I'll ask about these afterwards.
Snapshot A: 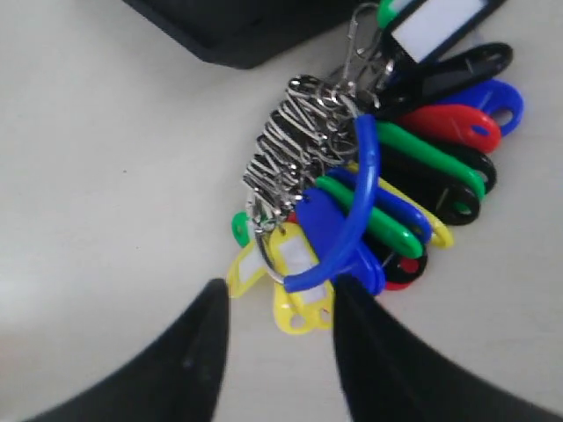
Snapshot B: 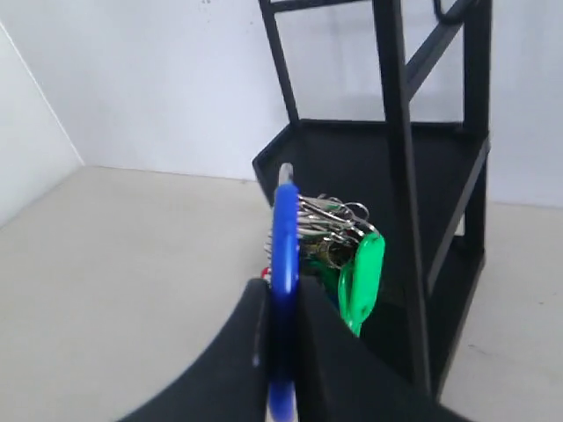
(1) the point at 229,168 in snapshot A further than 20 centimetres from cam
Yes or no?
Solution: yes
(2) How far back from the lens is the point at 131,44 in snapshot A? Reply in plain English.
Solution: The range from the camera to the point at 131,44 in snapshot A is 31.7 centimetres.
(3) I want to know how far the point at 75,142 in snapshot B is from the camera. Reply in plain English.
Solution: Relative to the camera, the point at 75,142 in snapshot B sits at a depth of 109.5 centimetres.
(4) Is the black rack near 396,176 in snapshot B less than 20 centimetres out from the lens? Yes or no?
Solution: no
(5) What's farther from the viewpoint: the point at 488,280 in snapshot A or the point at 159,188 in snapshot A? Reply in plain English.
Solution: Of the point at 488,280 in snapshot A and the point at 159,188 in snapshot A, the camera is farther from the point at 159,188 in snapshot A.
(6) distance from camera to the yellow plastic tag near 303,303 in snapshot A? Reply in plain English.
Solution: The range from the camera to the yellow plastic tag near 303,303 in snapshot A is 18.4 centimetres.
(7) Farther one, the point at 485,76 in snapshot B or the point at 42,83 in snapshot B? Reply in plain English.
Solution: Checking the point at 485,76 in snapshot B against the point at 42,83 in snapshot B, the farther from the camera turns out to be the point at 42,83 in snapshot B.
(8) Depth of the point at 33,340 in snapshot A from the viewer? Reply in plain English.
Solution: The point at 33,340 in snapshot A is at a depth of 47.3 centimetres.
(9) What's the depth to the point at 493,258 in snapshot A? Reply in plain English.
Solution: The depth of the point at 493,258 in snapshot A is 15.2 centimetres.
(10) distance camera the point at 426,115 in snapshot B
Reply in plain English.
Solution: The z-distance from the camera to the point at 426,115 in snapshot B is 58.3 centimetres.
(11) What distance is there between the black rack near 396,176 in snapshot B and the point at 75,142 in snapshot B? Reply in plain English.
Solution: The Euclidean distance from the black rack near 396,176 in snapshot B to the point at 75,142 in snapshot B measures 102.8 centimetres.
